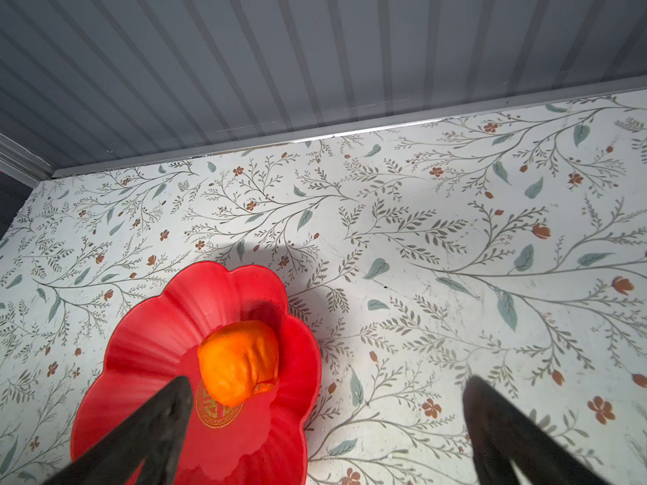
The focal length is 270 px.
Q: Tell me how far it is between the surface at column 564, row 174 and the surface at column 578, row 225. Use centimeters. Number only.
A: 6.1
Q: What's the depth to the surface at column 564, row 174 in centimeters? Number only.
A: 29.6
Q: Pick the farther one: the surface at column 102, row 199 or the surface at column 455, row 431.
A: surface at column 102, row 199
Q: Give me the direct distance from the surface at column 455, row 431 to the surface at column 61, row 226. Use centimeters. Number only.
A: 67.2
Q: Looking at this photo, what's the depth of the surface at column 61, row 226 in centimeters? Number only.
A: 50.5
Q: What's the range from the camera to the surface at column 220, row 149 in centimeters? Number only.
A: 49.1
Q: Any idea how far the surface at column 327, row 247 is from the surface at column 220, row 149 in centimeters? Number only.
A: 29.2
Q: What's the depth to the surface at column 327, row 247 in centimeters? Number only.
A: 34.0
